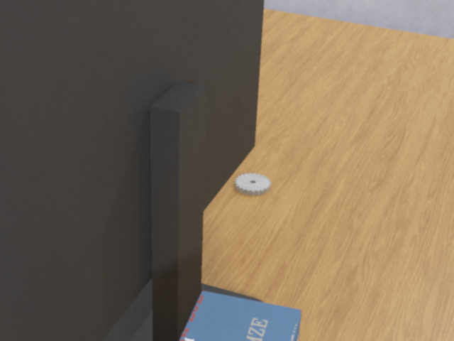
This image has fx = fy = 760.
1. Would you say the spot at [152, 239] lies more than 100 centimetres from where the camera is? Return a boolean.
false
2. distance camera the gear at pixel [252, 184]
~102.7 centimetres
3. Could you estimate how far the spot at [240, 191] is from the camera?
~102.0 centimetres
4. Depth check: which is nearer the camera, the spot at [417, 61] or the spot at [195, 249]?
the spot at [195, 249]
5. From this vantage point, how far off is the spot at [370, 182]?
~105.8 centimetres
6. Estimate depth: the spot at [440, 46].
~155.6 centimetres
